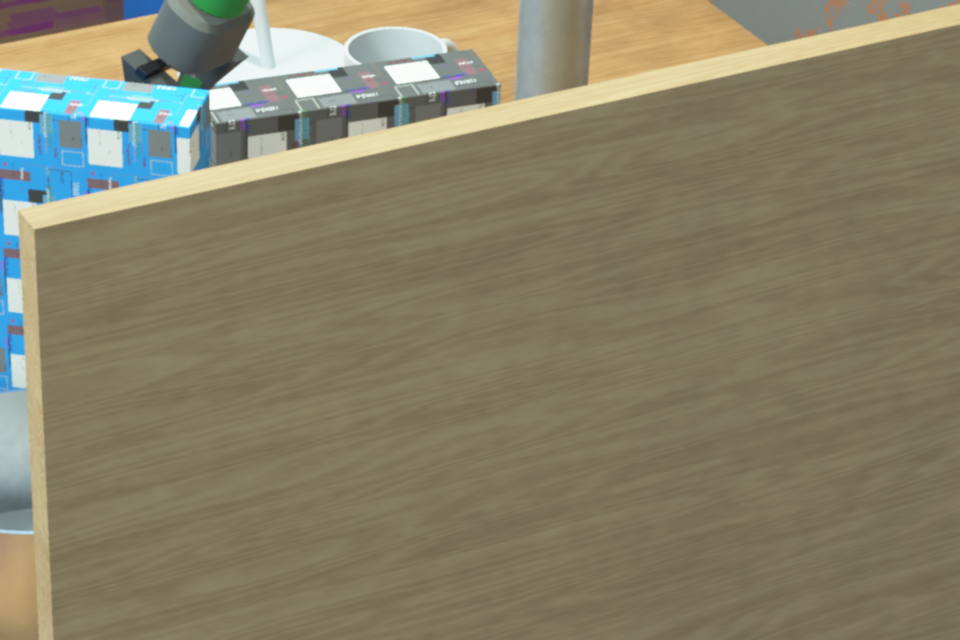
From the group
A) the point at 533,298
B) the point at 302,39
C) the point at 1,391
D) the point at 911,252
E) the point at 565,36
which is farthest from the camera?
the point at 302,39

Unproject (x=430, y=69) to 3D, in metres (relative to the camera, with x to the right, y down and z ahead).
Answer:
(-0.036, -0.184, 2.429)

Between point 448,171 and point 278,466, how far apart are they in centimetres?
16.8

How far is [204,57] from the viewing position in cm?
212.7

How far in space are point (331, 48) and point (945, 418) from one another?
3.517 ft

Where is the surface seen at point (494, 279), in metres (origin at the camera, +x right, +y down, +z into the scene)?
(0.007, -0.020, 1.612)

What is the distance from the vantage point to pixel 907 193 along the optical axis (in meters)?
1.719

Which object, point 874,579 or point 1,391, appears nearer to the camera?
point 874,579

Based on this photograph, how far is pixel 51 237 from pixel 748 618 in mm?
518

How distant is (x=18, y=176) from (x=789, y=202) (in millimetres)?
602

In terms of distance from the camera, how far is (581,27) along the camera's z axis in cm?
199.5

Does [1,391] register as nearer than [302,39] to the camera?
Yes

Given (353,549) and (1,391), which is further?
(1,391)

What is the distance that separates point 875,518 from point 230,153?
70.7 cm

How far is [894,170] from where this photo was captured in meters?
1.707

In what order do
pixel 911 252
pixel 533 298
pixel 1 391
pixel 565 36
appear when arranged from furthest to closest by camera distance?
pixel 1 391
pixel 565 36
pixel 911 252
pixel 533 298

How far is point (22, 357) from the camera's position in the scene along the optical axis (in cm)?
215.0

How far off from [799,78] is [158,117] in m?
0.543

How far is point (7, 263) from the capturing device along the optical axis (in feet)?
6.941

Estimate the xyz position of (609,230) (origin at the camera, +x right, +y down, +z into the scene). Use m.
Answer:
(0.064, -0.044, 1.633)

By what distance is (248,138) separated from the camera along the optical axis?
236.1 centimetres

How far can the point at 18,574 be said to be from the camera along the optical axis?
202.6 cm

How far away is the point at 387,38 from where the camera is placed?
8.706ft
